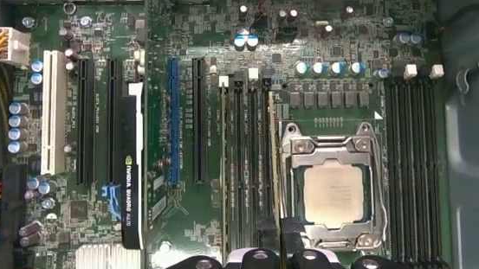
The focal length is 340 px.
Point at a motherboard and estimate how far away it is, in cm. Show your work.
Location: (184, 125)
Endpoints: (15, 144), (441, 108)
Size in the image = √((441 - 15)² + (144 - 108)²) = 428 px
Real size ≈ 31.3 cm
Distance from the camera = focal length × real size / size in the image = 340 × 31.3 / 428 = 24.9 cm
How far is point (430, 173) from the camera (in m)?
0.26
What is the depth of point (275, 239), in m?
0.14
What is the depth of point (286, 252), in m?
0.13
